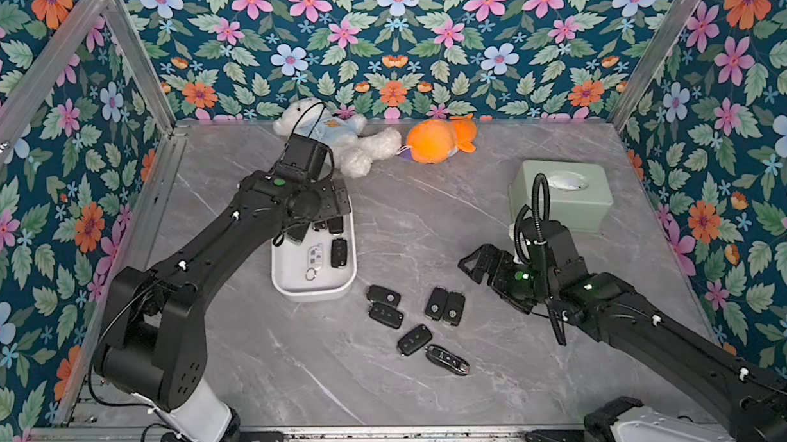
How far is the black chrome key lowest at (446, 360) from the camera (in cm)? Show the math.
Edge pixels: (425, 347), (468, 372)
Real span ≈ 8.6 cm
Span in the image = √((468 - 425)² + (372 - 347)²) = 50 px
Focal length ≈ 470 px
Depth = focal length · real span / span in the image = 470 · 8.6 / 50 = 80.8 cm
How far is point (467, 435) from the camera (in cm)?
78.3
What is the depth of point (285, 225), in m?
0.645
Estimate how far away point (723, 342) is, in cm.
91.1
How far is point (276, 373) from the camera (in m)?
0.843
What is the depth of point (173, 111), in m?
1.246
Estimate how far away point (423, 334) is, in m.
0.871
